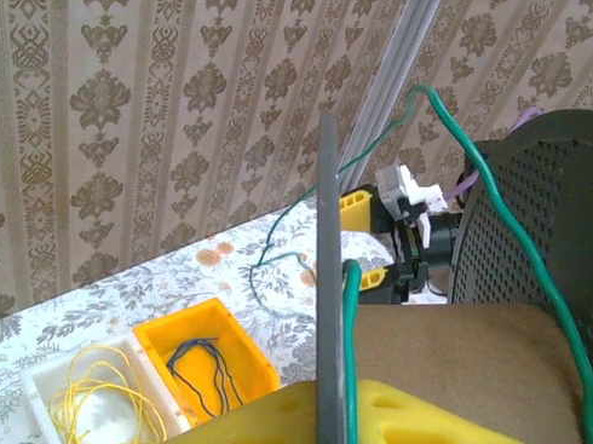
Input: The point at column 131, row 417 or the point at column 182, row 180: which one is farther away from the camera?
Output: The point at column 182, row 180
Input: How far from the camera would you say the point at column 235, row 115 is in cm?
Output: 70.4 cm
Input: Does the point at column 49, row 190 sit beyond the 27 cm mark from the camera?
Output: Yes
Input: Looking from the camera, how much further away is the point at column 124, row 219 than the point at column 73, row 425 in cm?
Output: 17.0 cm
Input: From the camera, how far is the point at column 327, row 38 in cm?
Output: 74.1 cm
